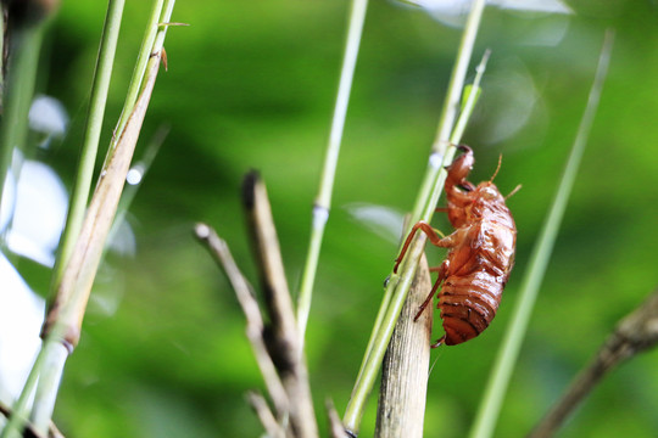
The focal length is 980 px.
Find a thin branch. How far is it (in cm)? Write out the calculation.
Pixel: (249, 312)
Edge pixels: (205, 224), (285, 414)
Size in the image = √((285 - 205)² + (414 - 224)²) = 206 px
Actual size ≈ 3.0 cm
Depth = focal length · actual size / size in the image = 980 · 3.0 / 206 = 14.3 cm
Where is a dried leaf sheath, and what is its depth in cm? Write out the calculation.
Pixel: (96, 225)
Edge pixels: (62, 340), (157, 55)
Size in the image = √((157 - 62)² + (340 - 55)²) = 300 px
Actual size ≈ 5.3 cm
Depth = focal length · actual size / size in the image = 980 · 5.3 / 300 = 17.3 cm
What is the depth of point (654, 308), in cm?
17.0
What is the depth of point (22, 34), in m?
0.17
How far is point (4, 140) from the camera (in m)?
0.17
